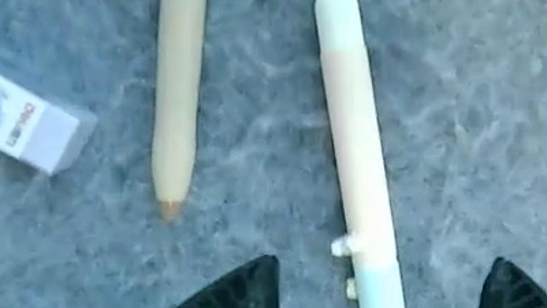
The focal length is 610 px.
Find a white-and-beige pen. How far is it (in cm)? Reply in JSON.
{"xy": [361, 212], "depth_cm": 16.1}
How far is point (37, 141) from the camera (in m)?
0.152
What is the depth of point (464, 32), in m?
0.167
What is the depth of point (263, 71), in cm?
16.6
